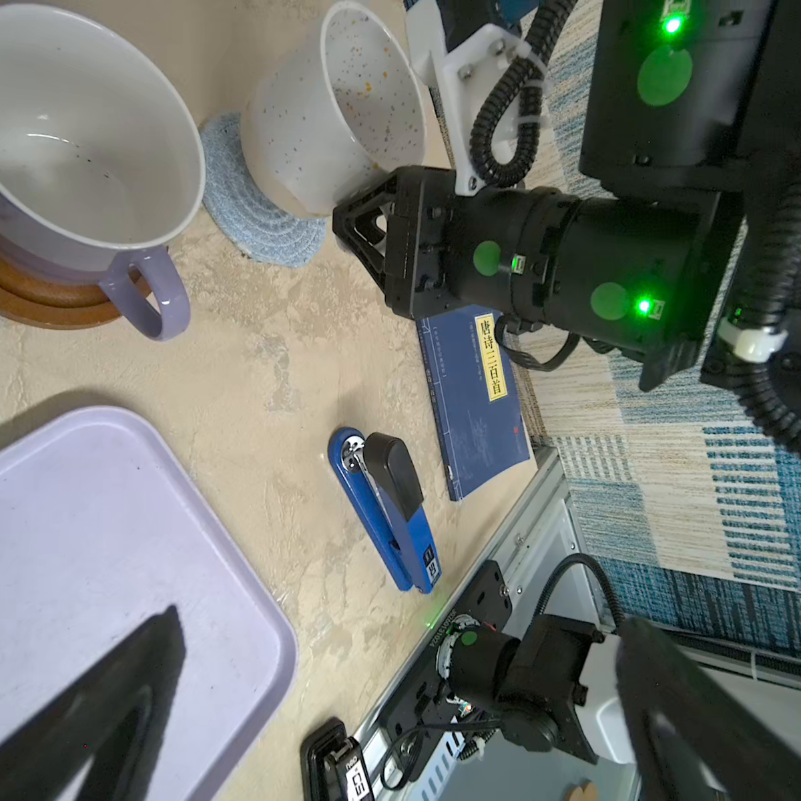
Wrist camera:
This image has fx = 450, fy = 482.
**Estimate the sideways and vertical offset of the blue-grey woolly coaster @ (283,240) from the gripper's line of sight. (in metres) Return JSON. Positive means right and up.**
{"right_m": -0.088, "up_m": 0.030}

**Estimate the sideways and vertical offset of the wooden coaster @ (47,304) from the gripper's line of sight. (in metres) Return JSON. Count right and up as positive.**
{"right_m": -0.181, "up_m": 0.021}

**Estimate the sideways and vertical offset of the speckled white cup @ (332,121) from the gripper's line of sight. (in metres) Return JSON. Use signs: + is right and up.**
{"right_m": -0.037, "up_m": 0.100}

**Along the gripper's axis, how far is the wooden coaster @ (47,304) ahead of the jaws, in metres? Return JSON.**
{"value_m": 0.160}

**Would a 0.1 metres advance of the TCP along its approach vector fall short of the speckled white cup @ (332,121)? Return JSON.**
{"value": true}

